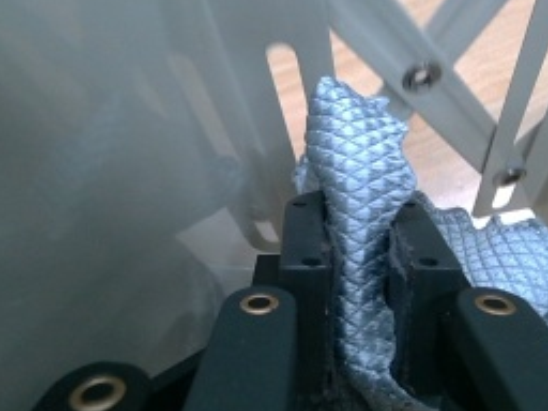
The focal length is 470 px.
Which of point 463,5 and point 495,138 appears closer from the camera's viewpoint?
point 463,5

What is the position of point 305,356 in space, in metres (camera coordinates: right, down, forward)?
(0.005, 0.026, 0.079)

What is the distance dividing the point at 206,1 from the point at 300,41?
20mm

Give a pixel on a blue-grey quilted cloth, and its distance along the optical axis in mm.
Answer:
[364,230], 93 mm

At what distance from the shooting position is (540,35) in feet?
0.33

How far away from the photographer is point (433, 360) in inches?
3.07

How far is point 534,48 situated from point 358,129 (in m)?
0.05

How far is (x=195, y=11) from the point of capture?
89 mm

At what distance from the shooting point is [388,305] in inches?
3.51

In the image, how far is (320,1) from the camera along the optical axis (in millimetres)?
88

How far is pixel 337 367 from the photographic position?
0.289 ft

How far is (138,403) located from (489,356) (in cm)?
4.5

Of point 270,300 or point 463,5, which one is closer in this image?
point 270,300

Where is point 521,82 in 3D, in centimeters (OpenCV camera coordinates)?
(6.3, -3.1, 11.4)

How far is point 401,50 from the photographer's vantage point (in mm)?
102

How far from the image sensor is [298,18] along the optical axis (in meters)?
0.09

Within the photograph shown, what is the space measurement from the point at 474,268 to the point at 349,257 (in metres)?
0.03

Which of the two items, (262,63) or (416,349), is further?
(262,63)
